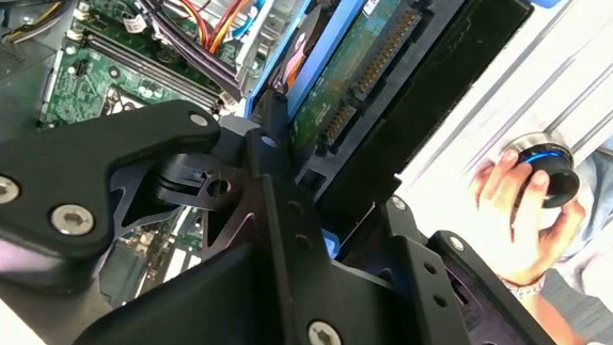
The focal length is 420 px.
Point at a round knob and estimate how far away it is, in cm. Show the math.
Position in the image: (540, 149)
Opposite edges: (527, 134), (570, 199)
Size in pixels = √((570 - 527)² + (199 - 134)²) = 78 px
Real size ≈ 7.4 cm
Distance from the camera = focal length · real size / size in pixels = 420 · 7.4 / 78 = 39.8 cm
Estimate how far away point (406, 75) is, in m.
0.101
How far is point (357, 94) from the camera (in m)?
0.108
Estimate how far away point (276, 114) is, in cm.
14.0
